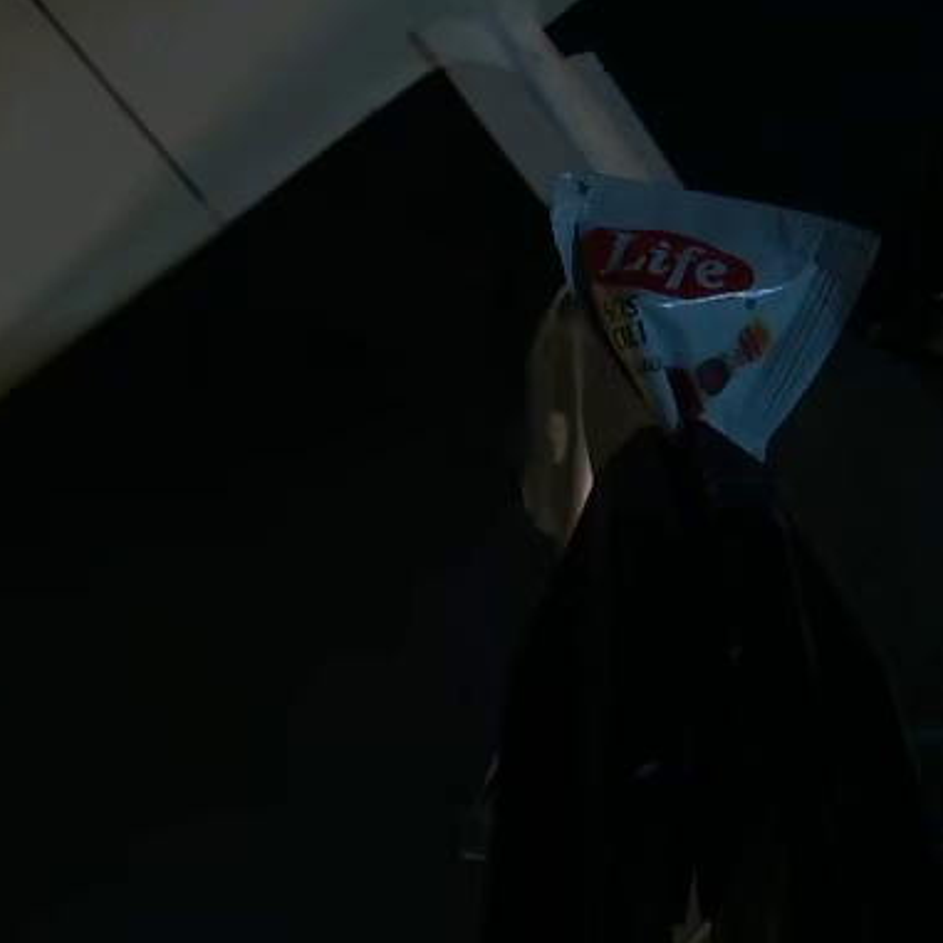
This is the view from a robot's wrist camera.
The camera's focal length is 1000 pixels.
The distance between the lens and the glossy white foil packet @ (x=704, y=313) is 118mm.
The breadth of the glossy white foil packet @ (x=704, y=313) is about 36mm.
